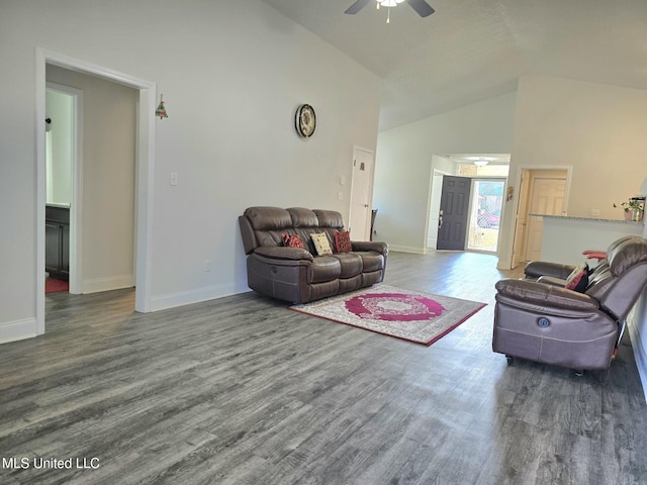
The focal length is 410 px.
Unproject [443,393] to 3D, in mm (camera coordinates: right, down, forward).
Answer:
(718, 905, 2467)

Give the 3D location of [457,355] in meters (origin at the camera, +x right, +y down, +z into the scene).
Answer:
(1.01, 0.85, 3.10)

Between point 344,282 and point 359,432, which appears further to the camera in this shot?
point 344,282

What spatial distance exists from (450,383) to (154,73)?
11.2 feet

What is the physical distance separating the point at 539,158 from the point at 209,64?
6285 millimetres

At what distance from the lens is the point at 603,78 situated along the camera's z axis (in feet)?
22.1

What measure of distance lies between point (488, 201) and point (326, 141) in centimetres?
705

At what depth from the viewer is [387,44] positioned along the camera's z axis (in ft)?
18.5

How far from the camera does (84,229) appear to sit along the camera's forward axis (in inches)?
170

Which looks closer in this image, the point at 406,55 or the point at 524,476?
the point at 524,476

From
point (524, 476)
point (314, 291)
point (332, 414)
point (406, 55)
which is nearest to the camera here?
point (524, 476)

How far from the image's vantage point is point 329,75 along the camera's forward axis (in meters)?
5.77

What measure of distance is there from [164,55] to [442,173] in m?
7.80

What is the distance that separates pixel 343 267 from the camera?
4578mm

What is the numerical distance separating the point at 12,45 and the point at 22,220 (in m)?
1.15

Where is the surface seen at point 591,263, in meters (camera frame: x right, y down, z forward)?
(3.88, 0.30, 5.95)

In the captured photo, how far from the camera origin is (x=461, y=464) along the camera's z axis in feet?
5.89

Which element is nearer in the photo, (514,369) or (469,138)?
(514,369)

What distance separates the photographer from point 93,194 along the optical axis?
4352mm

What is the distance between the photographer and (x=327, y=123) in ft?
19.3

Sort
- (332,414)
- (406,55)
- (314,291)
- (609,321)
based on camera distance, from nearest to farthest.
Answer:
(332,414), (609,321), (314,291), (406,55)

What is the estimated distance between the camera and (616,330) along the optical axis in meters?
2.65

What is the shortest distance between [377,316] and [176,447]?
2479 millimetres
